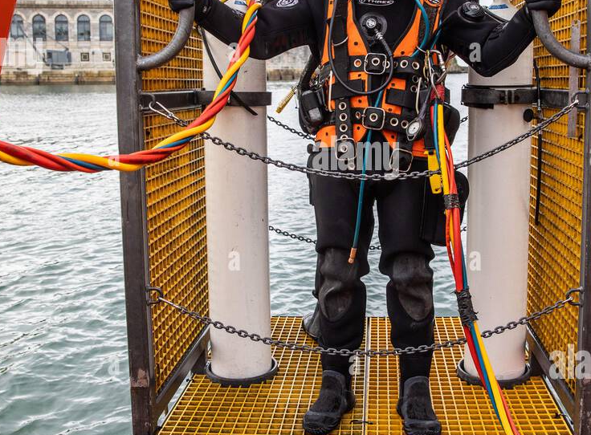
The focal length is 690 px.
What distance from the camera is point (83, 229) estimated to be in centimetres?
1129

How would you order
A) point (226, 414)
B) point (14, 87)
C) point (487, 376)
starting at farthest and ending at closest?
point (14, 87) → point (226, 414) → point (487, 376)

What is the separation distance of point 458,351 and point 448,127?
5.39ft

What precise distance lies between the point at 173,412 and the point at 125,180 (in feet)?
4.56

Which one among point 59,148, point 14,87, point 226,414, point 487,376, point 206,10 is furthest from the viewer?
point 14,87

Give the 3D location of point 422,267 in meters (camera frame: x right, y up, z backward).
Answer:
(0.64, -0.25, -3.45)

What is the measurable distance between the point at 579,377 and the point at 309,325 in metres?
2.10

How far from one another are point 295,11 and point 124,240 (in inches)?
55.5

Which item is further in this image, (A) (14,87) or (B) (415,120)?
(A) (14,87)

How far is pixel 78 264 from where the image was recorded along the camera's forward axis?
9.51 m

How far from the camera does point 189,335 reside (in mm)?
4181

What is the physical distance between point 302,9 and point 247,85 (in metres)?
0.53

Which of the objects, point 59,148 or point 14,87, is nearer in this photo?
point 59,148

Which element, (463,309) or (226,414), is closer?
(463,309)

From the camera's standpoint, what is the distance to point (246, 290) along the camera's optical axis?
3.94 meters

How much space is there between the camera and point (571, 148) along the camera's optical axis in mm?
3412

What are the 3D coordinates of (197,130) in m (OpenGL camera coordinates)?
(-0.37, 0.34, -2.71)

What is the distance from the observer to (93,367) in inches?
251

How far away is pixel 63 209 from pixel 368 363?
976 centimetres

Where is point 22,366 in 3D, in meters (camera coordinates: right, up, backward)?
(-2.40, -1.31, -6.39)

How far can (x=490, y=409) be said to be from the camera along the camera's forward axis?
12.1ft

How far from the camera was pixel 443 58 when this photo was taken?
374 centimetres

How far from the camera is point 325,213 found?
11.4 ft
